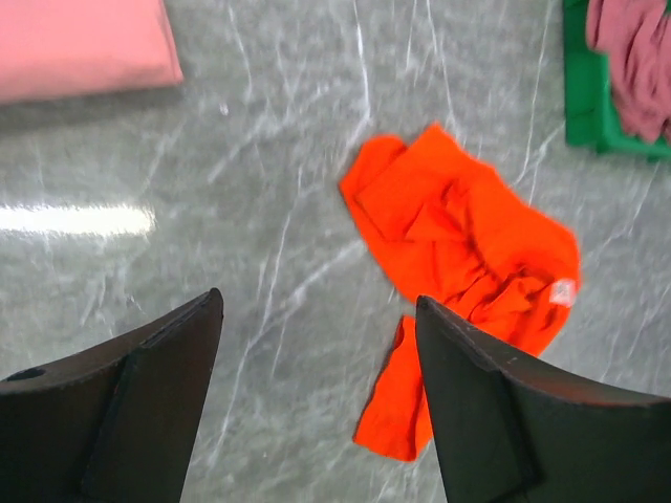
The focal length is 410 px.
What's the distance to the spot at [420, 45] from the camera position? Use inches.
17.8 inches

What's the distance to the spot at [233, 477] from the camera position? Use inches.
14.2 inches

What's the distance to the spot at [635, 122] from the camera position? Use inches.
23.5 inches

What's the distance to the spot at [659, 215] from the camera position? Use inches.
25.5 inches

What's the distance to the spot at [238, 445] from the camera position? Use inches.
14.2 inches

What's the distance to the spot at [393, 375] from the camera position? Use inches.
16.2 inches

